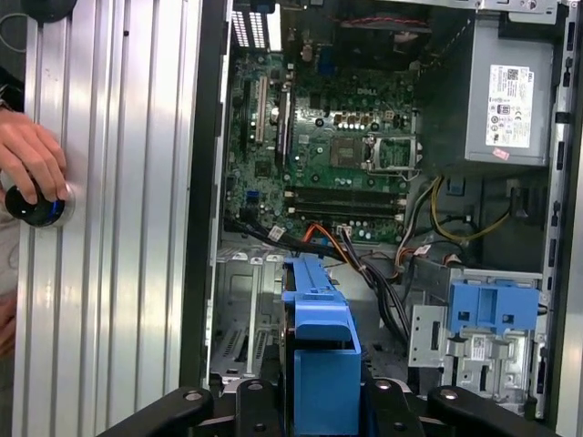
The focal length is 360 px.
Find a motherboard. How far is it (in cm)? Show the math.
Pixel: (322, 145)
Edges: (316, 221), (329, 71)
Apparent size = √((329 - 316)² + (221 - 71)²) = 151 px
True size ≈ 20.2 cm
Distance from the camera = focal length · true size / apparent size = 360 · 20.2 / 151 = 48.2 cm
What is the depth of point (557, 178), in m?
0.34
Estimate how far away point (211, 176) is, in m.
0.33
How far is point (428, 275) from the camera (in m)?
0.40
